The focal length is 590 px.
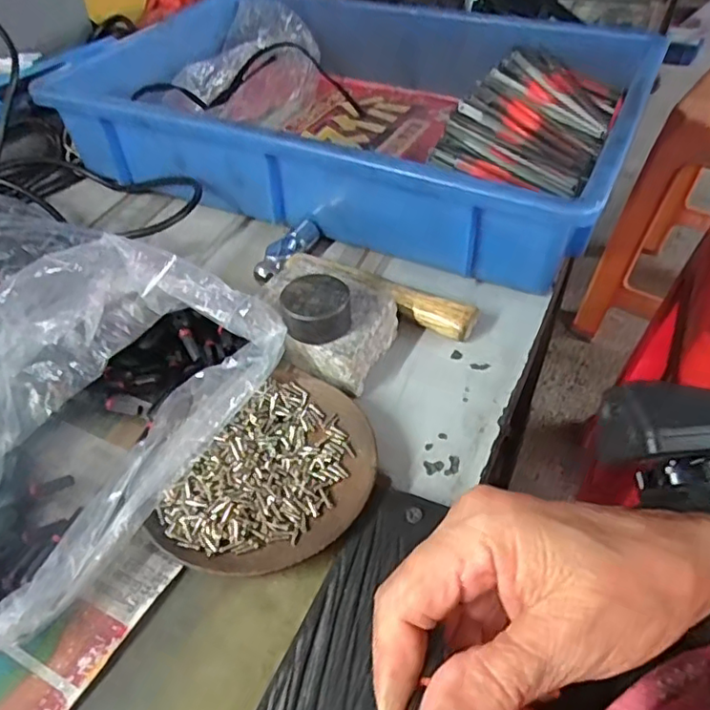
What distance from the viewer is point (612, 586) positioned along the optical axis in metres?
0.177

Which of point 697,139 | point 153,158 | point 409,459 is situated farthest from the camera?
point 697,139

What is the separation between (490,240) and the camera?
14.83 inches

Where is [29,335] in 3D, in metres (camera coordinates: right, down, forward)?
(-0.161, -0.009, 0.292)

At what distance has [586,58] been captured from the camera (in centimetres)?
52.4

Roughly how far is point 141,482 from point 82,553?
38mm

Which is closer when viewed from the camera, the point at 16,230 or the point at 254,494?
the point at 254,494

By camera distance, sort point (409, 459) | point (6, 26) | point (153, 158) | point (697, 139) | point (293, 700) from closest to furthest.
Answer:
point (293, 700)
point (409, 459)
point (153, 158)
point (6, 26)
point (697, 139)

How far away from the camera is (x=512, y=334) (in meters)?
0.371

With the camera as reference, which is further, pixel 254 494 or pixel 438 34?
pixel 438 34

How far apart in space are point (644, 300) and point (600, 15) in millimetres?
556

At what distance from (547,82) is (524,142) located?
104mm

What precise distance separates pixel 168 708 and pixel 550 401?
1.070m

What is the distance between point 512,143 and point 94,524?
0.368 metres

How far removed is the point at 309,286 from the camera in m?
0.332

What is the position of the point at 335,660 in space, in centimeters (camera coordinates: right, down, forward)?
(-0.8, 12.1, 22.8)

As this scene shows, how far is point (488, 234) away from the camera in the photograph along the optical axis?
0.374m

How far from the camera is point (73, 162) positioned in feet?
1.697

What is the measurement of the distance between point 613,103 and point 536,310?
250mm

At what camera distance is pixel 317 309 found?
317mm

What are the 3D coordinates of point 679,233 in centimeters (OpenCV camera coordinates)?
(86.8, -32.3, 159.8)

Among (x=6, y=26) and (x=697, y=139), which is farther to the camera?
(x=697, y=139)

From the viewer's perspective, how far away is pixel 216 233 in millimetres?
463
